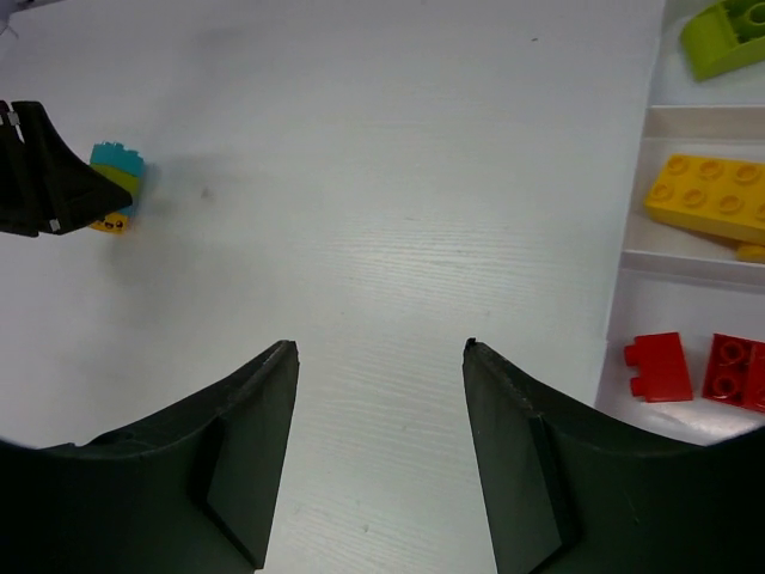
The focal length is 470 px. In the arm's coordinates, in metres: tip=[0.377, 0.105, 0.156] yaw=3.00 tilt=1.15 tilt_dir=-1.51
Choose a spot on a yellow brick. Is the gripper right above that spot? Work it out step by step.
Yellow brick: pixel (705, 197)
Where the gripper would land: (486, 376)
Gap right in the picture ≈ 0.120 m
Gap up in the picture ≈ 0.080 m
Picture right, in the arm's axes = (cos(yaw), sin(yaw)) = (cos(3.00), sin(3.00)) = (-0.990, 0.141)
Picture up, in the arm's axes = (-sin(yaw), cos(yaw)) = (-0.141, -0.990)
Move = gap right * picture right + gap up * picture up = 0.120 * (-0.990, 0.141) + 0.080 * (-0.141, -0.990) = (-0.130, -0.062) m
New position = tip + move = (0.377, 0.105) + (-0.130, -0.062) = (0.247, 0.043) m
Length of the move = sqrt((-0.130)^2 + (-0.062)^2) = 0.144 m
Lined up (within 0.02 m)? 0.144 >= 0.02, so no
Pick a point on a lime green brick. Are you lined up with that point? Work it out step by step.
Lime green brick: pixel (724, 36)
Where the gripper would land: (486, 376)
Gap right in the picture ≈ 0.142 m
Gap up in the picture ≈ 0.170 m
Picture right, in the arm's axes = (cos(yaw), sin(yaw)) = (cos(3.00), sin(3.00)) = (-0.990, 0.141)
Picture up, in the arm's axes = (-sin(yaw), cos(yaw)) = (-0.141, -0.990)
Move = gap right * picture right + gap up * picture up = 0.142 * (-0.990, 0.141) + 0.170 * (-0.141, -0.990) = (-0.165, -0.148) m
New position = tip + move = (0.377, 0.105) + (-0.165, -0.148) = (0.212, -0.043) m
Length of the move = sqrt((-0.165)^2 + (-0.148)^2) = 0.222 m
Lined up (within 0.02 m)? 0.222 >= 0.02, so no
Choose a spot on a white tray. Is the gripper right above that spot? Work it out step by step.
White tray: pixel (705, 111)
Where the gripper would land: (486, 376)
Gap right in the picture ≈ 0.127 m
Gap up in the picture ≈ 0.126 m
Picture right, in the arm's axes = (cos(yaw), sin(yaw)) = (cos(3.00), sin(3.00)) = (-0.990, 0.141)
Picture up, in the arm's axes = (-sin(yaw), cos(yaw)) = (-0.141, -0.990)
Move = gap right * picture right + gap up * picture up = 0.127 * (-0.990, 0.141) + 0.126 * (-0.141, -0.990) = (-0.143, -0.107) m
New position = tip + move = (0.377, 0.105) + (-0.143, -0.107) = (0.234, -0.002) m
Length of the move = sqrt((-0.143)^2 + (-0.107)^2) = 0.179 m
Lined up (within 0.02 m)? 0.179 >= 0.02, so no
